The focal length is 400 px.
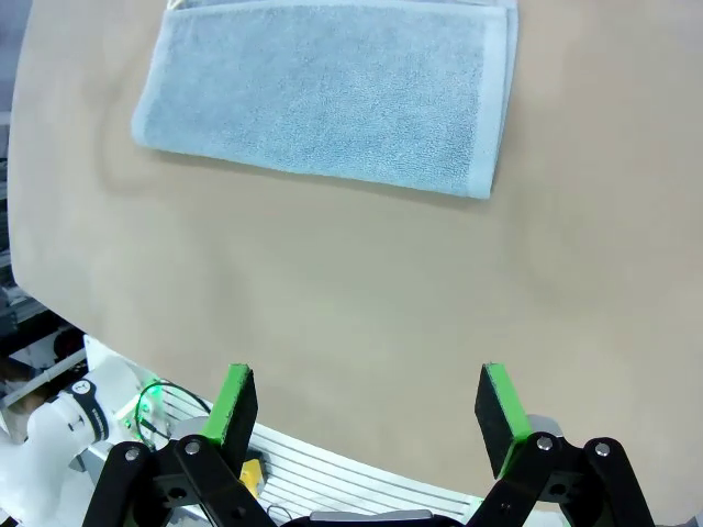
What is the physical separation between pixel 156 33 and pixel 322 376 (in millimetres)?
422

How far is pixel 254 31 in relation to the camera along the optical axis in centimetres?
32.0

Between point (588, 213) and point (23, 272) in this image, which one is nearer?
point (588, 213)

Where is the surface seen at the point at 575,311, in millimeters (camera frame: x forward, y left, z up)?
(308, -192, -34)

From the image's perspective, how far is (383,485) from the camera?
596 millimetres

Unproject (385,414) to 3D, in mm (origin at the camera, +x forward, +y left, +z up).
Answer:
(391, -32, -146)

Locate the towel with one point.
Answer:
(330, 92)

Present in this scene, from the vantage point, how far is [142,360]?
1.590ft

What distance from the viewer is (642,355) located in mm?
296

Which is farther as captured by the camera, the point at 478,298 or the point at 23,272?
the point at 23,272

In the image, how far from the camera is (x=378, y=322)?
36.5 cm

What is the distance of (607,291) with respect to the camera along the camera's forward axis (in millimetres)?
295

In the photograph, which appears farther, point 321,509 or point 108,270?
point 321,509

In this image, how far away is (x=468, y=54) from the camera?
27.7 centimetres

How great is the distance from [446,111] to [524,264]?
141mm

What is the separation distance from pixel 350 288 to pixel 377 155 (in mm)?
121

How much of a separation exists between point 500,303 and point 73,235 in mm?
552

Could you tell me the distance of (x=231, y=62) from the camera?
0.335 m
